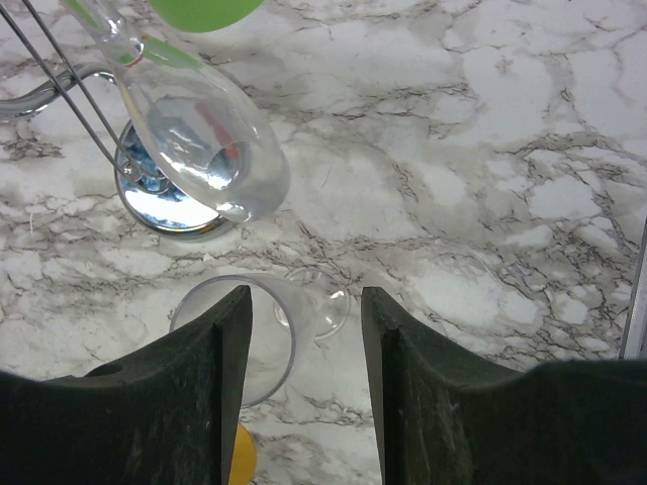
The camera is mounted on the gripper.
The camera depth at the spot at pixel column 478, row 271 is 352 mm.
Looking at the spot at pixel column 13, row 194 and the spot at pixel column 337, row 466, the one further back is the spot at pixel column 13, row 194.
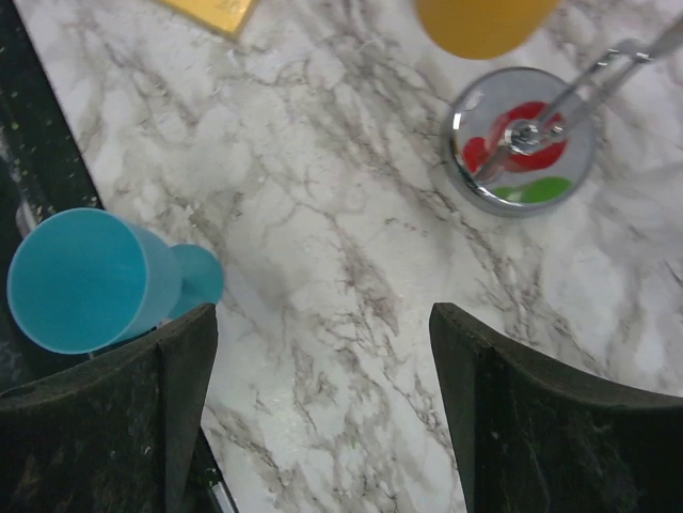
The camera depth at the spot at pixel column 451, row 357 is 122 mm.
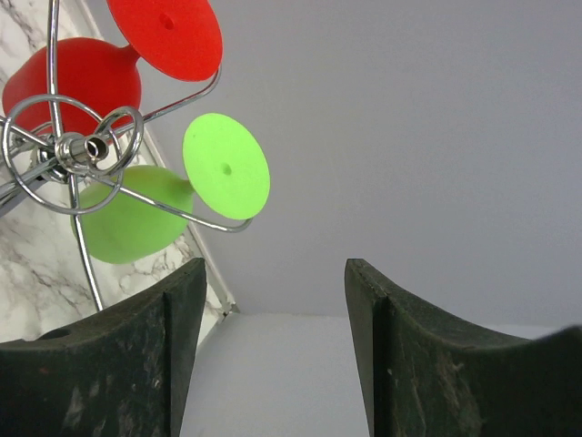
The camera depth at the spot at pixel column 502, row 260 is 490 mm.
